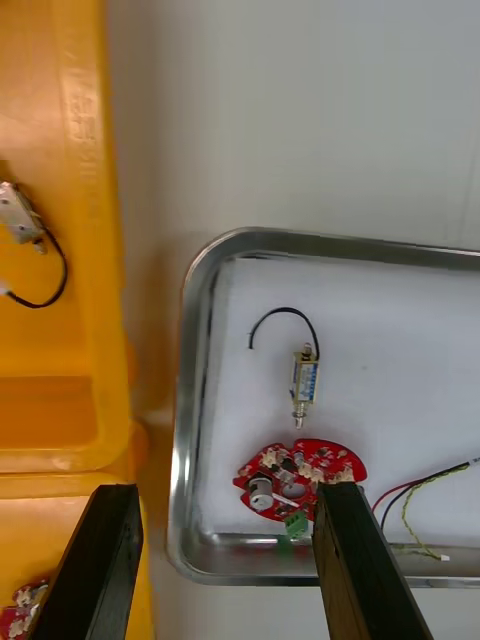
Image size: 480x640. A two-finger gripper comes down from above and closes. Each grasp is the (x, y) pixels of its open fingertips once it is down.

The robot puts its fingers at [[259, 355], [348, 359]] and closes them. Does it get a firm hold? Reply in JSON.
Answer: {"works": true}

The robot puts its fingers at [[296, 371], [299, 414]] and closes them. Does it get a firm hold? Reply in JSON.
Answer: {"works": false, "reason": "finger_hits_object"}

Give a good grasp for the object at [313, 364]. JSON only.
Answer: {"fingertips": [[274, 379], [326, 379]]}

